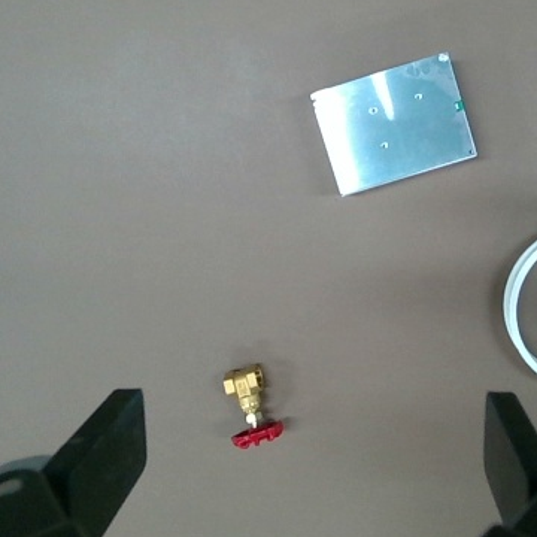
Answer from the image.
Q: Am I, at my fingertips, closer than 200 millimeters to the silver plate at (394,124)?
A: no
